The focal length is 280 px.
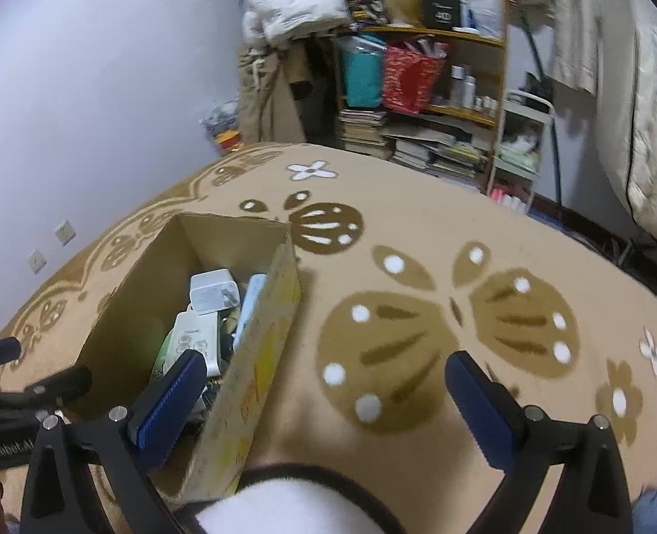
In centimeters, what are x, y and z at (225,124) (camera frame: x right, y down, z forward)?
(-48.3, -67.3, 115.1)

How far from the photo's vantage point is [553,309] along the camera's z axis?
271 mm

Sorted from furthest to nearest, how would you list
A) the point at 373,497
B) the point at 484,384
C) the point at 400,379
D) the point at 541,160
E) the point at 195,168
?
1. the point at 195,168
2. the point at 541,160
3. the point at 400,379
4. the point at 373,497
5. the point at 484,384

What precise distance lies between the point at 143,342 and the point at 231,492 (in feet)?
0.569

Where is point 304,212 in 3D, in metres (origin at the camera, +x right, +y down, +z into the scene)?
(-0.037, -0.084, 0.427)

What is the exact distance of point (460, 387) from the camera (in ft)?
0.293

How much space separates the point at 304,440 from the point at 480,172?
3.711 ft

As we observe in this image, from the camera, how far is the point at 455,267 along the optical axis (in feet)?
1.103

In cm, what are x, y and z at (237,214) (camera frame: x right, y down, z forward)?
(-14.6, -8.4, 43.4)

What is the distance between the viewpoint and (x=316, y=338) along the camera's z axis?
28.8 cm

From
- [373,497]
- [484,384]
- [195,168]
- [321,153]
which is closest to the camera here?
[484,384]

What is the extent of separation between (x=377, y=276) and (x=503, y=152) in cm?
87.5

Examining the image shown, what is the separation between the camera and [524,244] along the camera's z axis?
1.177 feet

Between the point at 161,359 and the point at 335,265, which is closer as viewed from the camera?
the point at 161,359

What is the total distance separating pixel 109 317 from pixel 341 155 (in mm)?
534

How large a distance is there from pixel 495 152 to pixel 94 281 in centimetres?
121.0

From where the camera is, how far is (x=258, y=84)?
1.007m

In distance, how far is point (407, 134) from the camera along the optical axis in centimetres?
105.2

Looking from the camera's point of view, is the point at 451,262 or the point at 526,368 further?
the point at 451,262

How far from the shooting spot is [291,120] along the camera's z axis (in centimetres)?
115.7

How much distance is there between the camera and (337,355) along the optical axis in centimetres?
27.5

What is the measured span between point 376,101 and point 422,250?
35.21 inches

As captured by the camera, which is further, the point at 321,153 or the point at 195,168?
the point at 195,168
